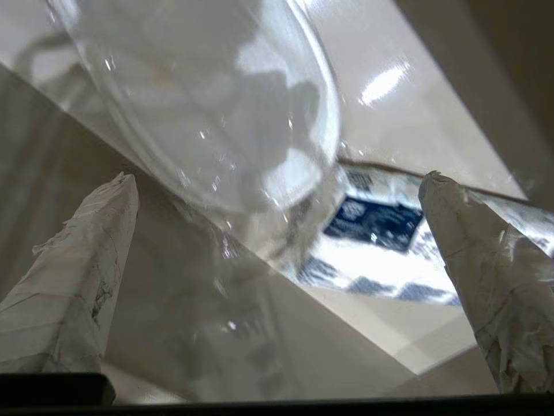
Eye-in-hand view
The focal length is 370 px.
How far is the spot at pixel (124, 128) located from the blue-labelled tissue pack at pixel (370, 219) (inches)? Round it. 7 in
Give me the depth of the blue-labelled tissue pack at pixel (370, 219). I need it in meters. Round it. 0.26 m
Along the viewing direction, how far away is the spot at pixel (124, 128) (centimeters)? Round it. 22 cm
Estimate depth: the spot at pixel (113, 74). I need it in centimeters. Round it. 20 cm
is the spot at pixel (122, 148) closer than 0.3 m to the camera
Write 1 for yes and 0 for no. 1
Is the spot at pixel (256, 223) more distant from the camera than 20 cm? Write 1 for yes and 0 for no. 1
